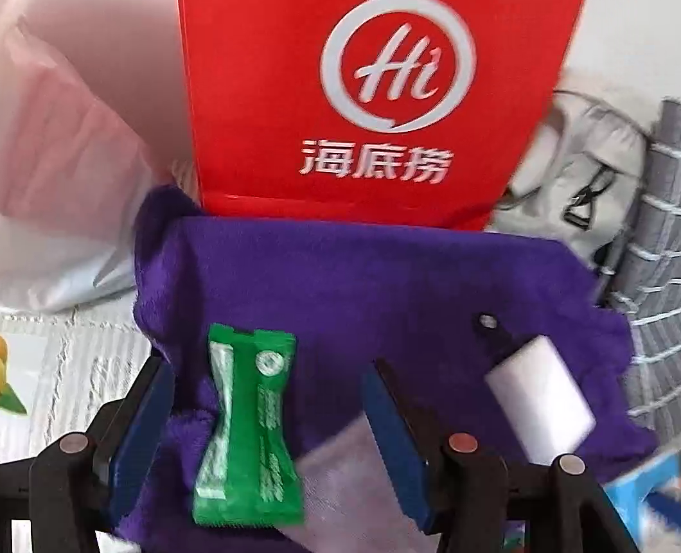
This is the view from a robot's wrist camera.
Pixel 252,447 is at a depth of 19.0 cm.
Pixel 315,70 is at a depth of 18.3 cm.
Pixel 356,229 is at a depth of 27.7 cm.
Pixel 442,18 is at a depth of 16.6 cm.
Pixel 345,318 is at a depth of 27.1 cm.
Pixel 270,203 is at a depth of 25.9 cm.
